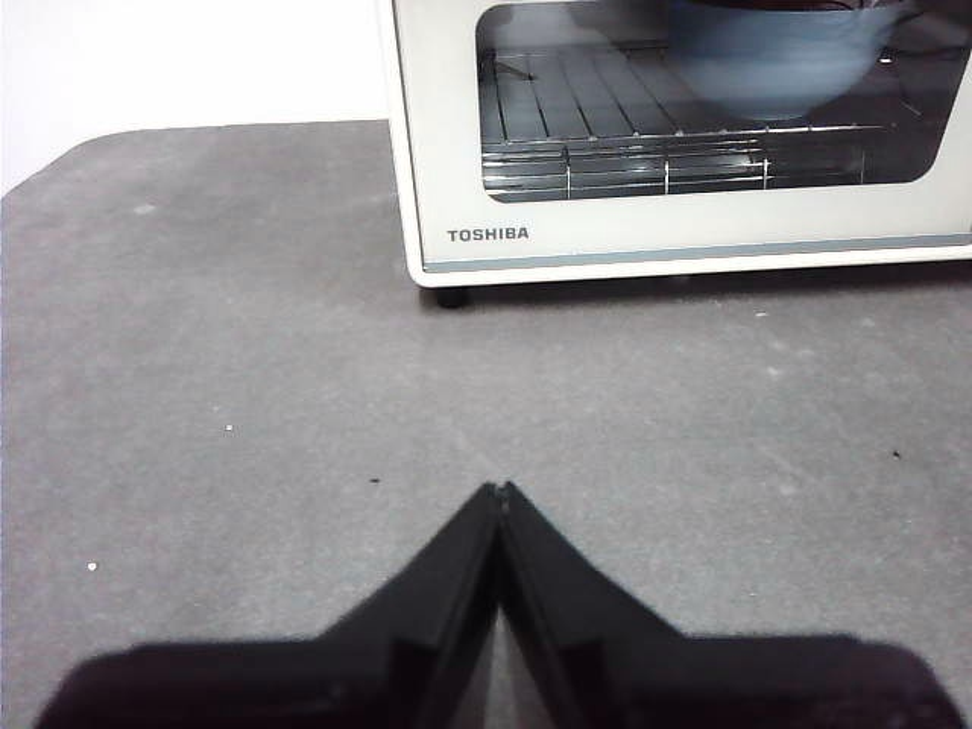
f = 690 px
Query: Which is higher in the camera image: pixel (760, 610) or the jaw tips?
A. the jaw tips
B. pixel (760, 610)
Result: A.
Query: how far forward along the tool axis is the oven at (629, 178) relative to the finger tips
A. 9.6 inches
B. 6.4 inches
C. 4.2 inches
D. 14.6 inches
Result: A.
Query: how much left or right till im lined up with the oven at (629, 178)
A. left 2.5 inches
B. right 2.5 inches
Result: B.
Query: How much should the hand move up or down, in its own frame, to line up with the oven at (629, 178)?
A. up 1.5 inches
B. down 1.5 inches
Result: A.
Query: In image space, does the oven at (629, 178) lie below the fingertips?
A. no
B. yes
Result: A.
